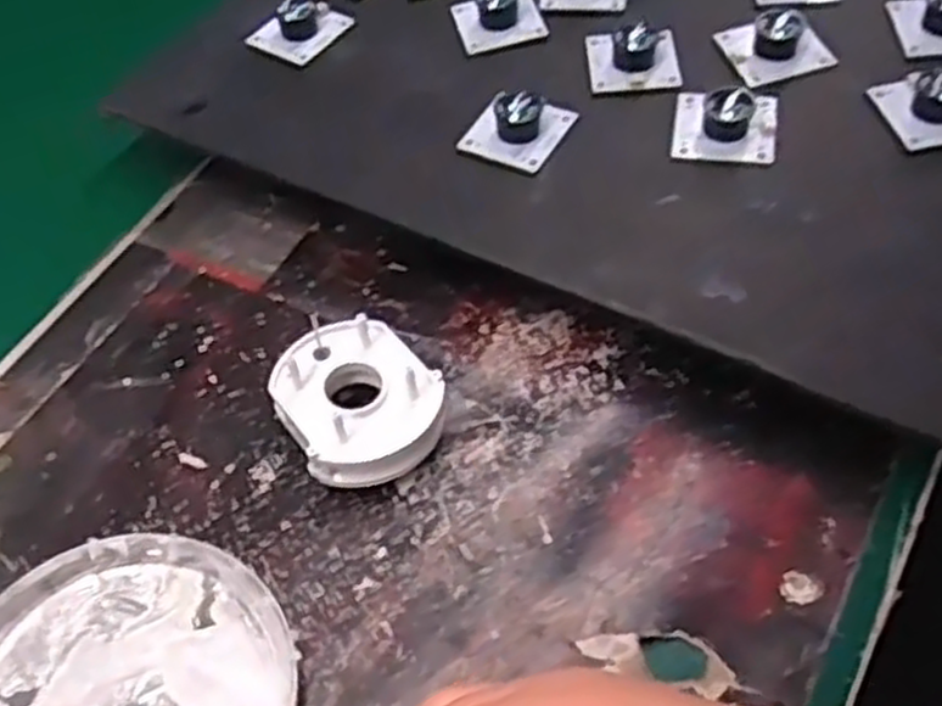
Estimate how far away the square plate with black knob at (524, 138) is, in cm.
44.5
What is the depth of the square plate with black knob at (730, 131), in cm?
43.0
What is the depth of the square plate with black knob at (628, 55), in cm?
46.3
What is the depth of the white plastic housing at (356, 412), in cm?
39.2
